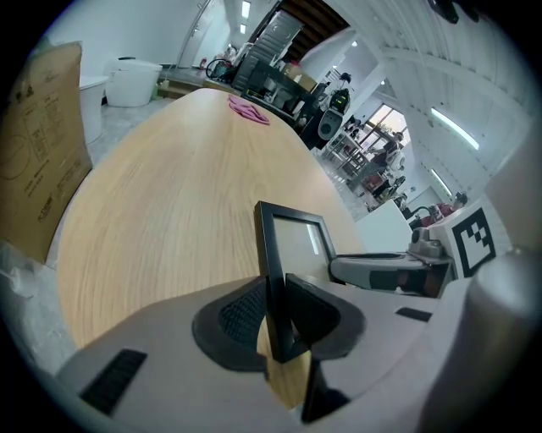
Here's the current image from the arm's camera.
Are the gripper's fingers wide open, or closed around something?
Closed on the black frame's edge
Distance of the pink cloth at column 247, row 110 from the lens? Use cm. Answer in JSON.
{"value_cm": 36.6}
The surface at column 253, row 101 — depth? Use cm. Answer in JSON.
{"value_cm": 150.1}
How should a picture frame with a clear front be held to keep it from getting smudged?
By the edges of its frame
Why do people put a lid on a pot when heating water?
To trap heat so it boils faster
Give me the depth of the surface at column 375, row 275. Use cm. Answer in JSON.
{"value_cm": 9.4}
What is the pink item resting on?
The pink item is on the wooden table.
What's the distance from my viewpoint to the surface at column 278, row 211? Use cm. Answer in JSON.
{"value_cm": 14.0}
